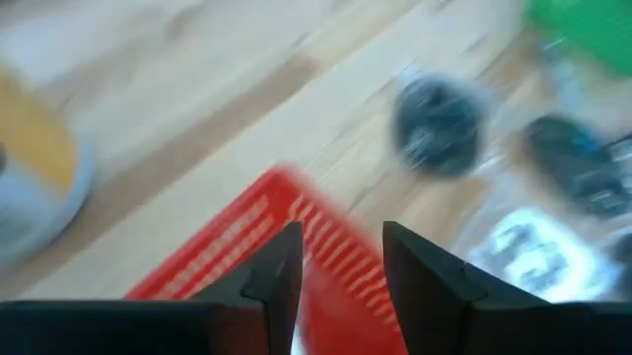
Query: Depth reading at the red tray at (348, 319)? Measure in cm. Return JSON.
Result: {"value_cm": 19.5}
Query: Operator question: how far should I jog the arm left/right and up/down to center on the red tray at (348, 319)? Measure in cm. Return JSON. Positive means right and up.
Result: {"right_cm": 0.8, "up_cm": -9.1}
